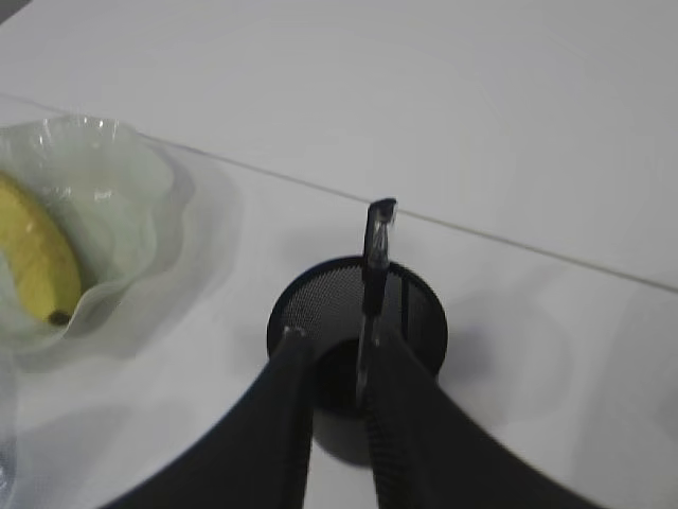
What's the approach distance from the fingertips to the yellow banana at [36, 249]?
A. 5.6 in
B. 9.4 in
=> B. 9.4 in
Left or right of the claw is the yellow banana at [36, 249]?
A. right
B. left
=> B. left
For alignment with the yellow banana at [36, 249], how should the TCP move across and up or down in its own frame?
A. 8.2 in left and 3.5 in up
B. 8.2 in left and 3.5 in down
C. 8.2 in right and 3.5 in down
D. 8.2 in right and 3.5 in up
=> B. 8.2 in left and 3.5 in down
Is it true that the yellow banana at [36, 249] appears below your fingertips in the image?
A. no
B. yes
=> A. no
